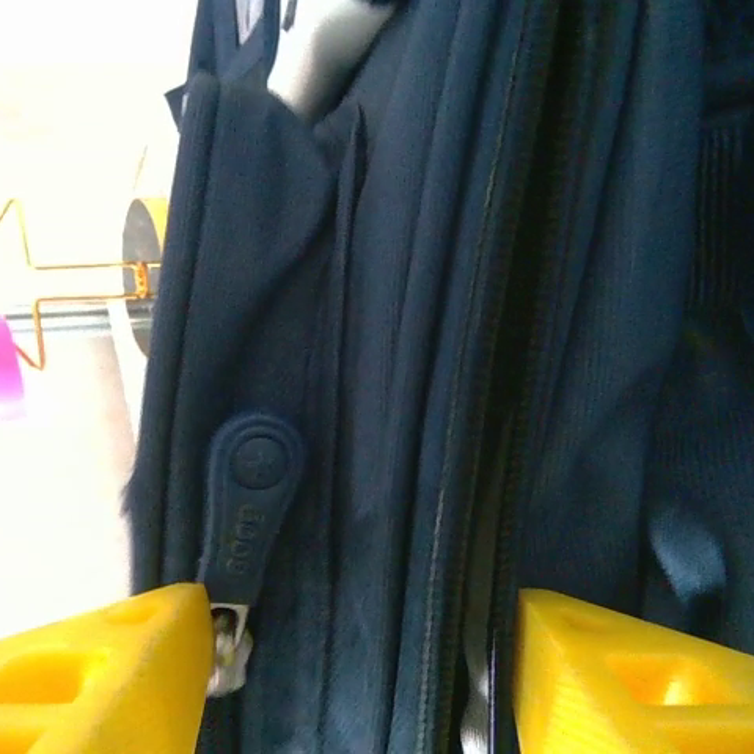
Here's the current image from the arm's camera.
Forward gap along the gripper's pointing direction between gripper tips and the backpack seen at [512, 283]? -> Around 8 mm forward.
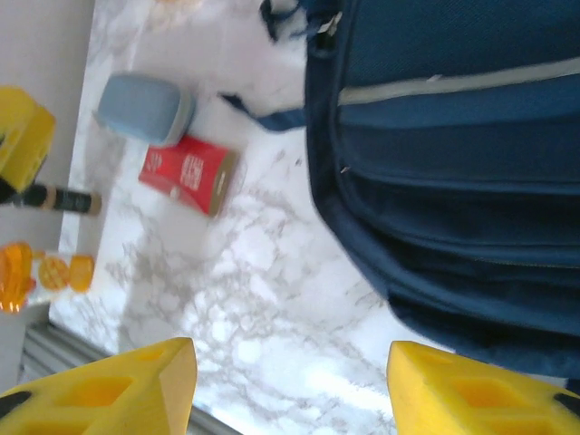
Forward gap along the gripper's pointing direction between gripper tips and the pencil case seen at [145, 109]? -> Around 376 mm forward.
